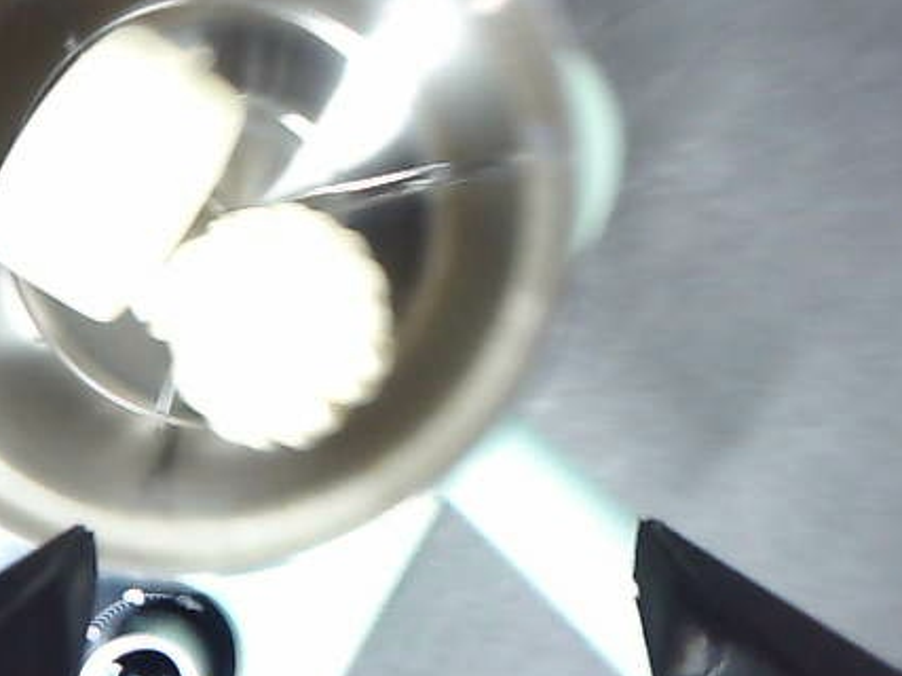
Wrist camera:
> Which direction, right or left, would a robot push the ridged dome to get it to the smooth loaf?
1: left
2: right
1
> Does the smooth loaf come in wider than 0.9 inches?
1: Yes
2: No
1
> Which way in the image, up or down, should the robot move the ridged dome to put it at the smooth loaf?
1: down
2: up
2
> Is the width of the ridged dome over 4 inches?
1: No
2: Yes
1
